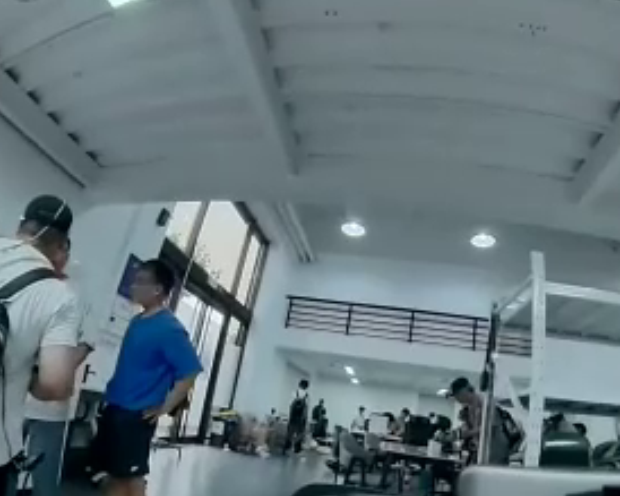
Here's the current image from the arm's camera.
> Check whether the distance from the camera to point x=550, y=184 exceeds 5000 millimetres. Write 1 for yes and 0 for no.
0
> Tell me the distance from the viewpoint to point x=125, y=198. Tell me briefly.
From the lens, point x=125, y=198 is about 303.7 centimetres away.
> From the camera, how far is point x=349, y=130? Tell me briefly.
Along the camera's viewing axis, point x=349, y=130 is 232.0 centimetres out.
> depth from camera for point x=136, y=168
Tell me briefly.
From the lens, point x=136, y=168 is about 303.9 centimetres away.
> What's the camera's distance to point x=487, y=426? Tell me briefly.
In camera coordinates, point x=487, y=426 has a depth of 156.6 centimetres.
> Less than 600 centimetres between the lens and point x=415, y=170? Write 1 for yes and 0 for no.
1
